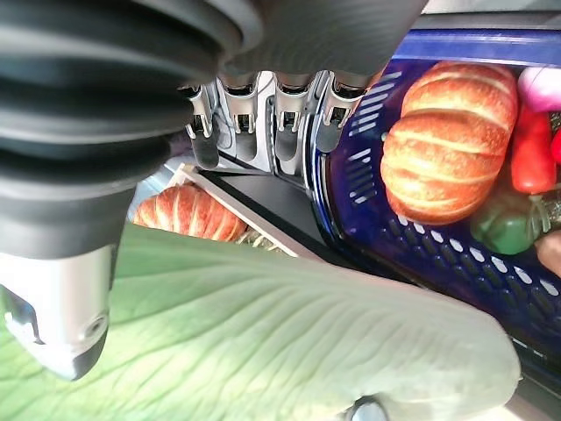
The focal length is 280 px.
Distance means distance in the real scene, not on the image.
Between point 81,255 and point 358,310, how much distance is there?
0.330 ft

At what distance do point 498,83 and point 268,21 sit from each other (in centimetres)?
35.5

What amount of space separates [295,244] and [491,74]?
1.033 ft

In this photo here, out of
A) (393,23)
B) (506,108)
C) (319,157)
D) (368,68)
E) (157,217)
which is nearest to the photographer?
(393,23)

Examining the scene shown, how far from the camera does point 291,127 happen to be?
16.6 centimetres

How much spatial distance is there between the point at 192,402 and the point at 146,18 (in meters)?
0.113

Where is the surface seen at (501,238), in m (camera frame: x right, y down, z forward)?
(0.315, 0.019, 0.377)

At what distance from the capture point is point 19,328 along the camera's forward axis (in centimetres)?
6.4

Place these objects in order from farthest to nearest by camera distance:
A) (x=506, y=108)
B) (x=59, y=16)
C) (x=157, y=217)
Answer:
(x=157, y=217) → (x=506, y=108) → (x=59, y=16)

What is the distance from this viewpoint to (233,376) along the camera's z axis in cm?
10.2

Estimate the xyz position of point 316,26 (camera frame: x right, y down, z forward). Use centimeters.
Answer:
(1.1, -4.7, 6.7)

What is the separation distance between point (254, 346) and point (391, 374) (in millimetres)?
65

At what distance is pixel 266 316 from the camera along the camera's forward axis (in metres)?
0.105

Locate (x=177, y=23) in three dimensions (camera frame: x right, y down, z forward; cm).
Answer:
(-1.5, -3.2, 4.5)

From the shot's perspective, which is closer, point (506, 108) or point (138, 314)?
point (138, 314)

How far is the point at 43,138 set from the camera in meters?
0.044

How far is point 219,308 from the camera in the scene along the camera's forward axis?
0.100 m

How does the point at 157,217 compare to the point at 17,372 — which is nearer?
the point at 17,372

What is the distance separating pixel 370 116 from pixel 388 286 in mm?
328

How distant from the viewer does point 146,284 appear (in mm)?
97

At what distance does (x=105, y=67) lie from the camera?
0.043m

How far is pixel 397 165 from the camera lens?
1.227 ft

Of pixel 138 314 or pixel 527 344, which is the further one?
pixel 527 344
